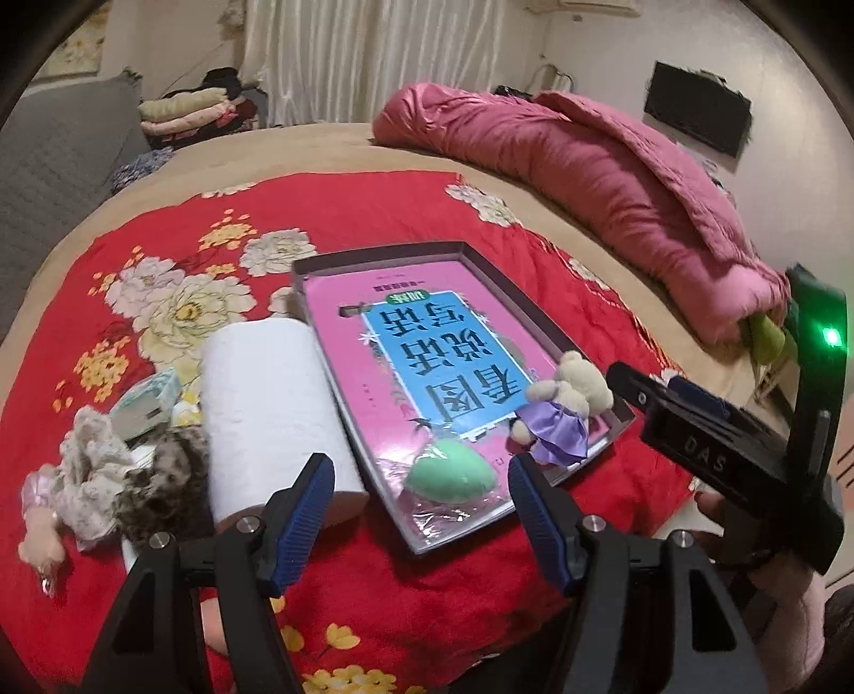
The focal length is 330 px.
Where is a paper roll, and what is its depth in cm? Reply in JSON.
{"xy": [269, 406], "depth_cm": 16.3}
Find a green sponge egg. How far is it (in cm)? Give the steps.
Position in the image: (451, 475)
Opposite edges: (438, 502), (470, 447)
Size in the image = √((470 - 438)² + (502 - 447)²) = 64 px
Actual size ≈ 3.9 cm
Distance from the camera = focal length · actual size / size in the image = 330 · 3.9 / 64 = 20.1 cm
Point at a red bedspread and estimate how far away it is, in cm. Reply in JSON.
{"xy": [373, 214], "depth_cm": 50.3}
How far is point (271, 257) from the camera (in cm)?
39.2
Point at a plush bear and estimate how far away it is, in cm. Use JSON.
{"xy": [560, 406], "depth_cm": 24.4}
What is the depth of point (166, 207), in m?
0.458
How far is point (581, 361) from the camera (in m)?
0.264
